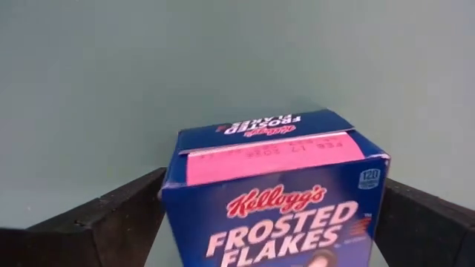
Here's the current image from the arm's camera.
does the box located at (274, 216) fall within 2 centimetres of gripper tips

no

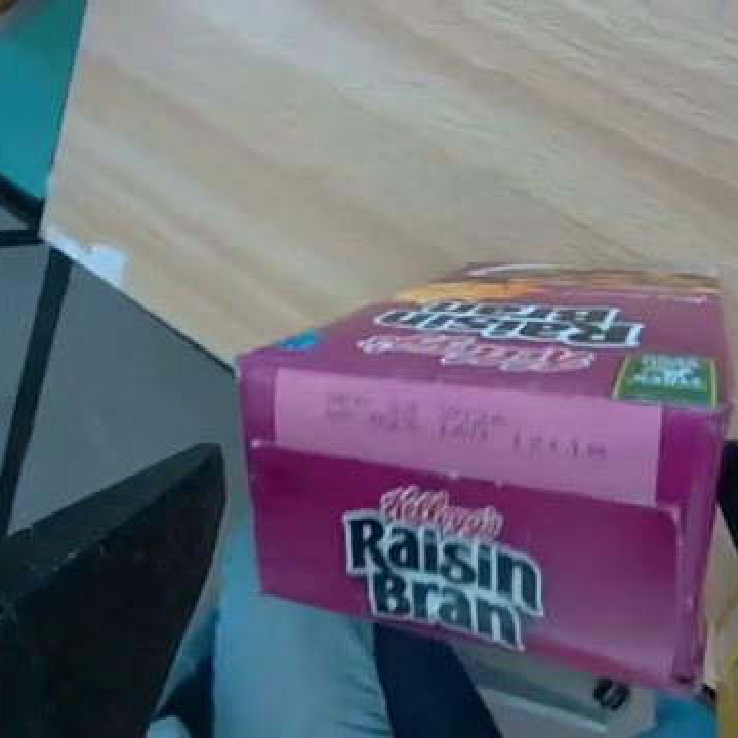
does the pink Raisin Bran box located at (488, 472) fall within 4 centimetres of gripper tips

yes

